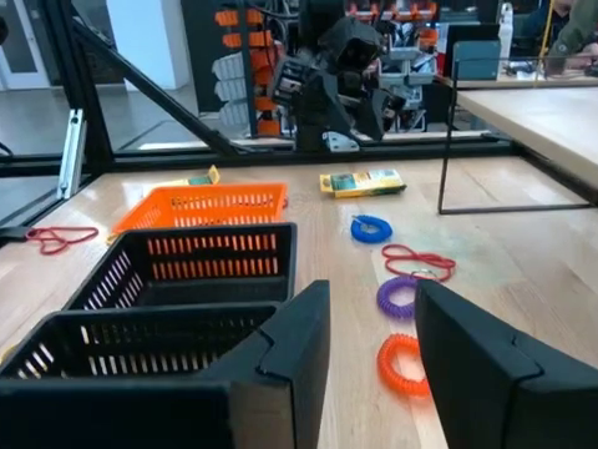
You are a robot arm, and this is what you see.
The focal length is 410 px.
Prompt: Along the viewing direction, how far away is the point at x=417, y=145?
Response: Roughly 72.9 cm.

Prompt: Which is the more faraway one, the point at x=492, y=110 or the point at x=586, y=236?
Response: the point at x=586, y=236

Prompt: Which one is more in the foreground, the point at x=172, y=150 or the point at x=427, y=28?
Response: The point at x=172, y=150 is closer to the camera.

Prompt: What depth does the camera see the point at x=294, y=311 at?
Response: 8.3 cm.

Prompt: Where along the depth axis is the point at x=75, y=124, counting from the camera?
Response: I'd say 66.5 cm.

